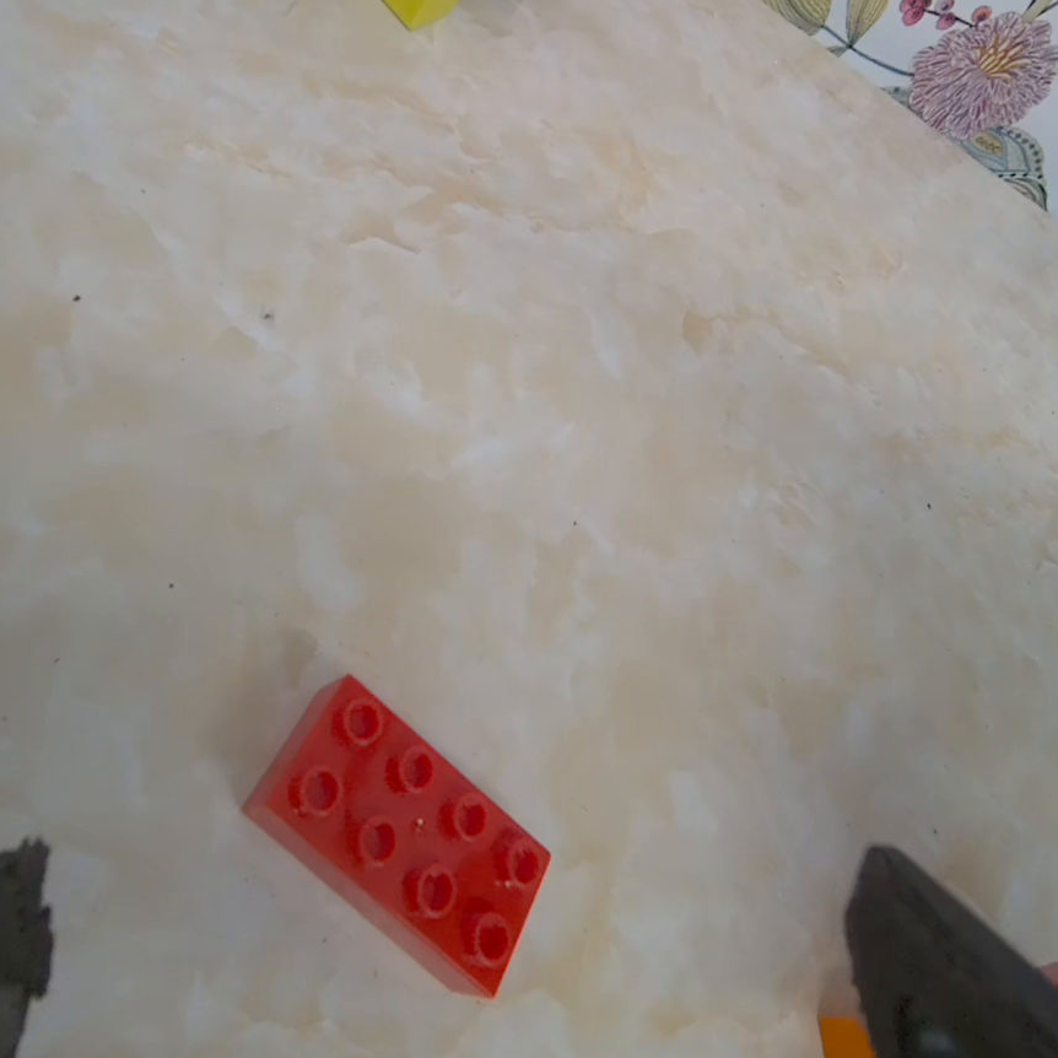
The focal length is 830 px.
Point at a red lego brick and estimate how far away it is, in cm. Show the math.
Pixel: (360, 800)
Endpoints: (290, 737), (519, 935)
Size in the image = sqrt((519 - 290)^2 + (935 - 737)^2) = 303 px
Real size ≈ 6.4 cm
Distance = focal length * real size / size in the image = 830 * 6.4 / 303 = 17.5 cm
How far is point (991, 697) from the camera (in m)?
0.327
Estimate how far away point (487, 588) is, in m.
0.236
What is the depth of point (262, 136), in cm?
26.2
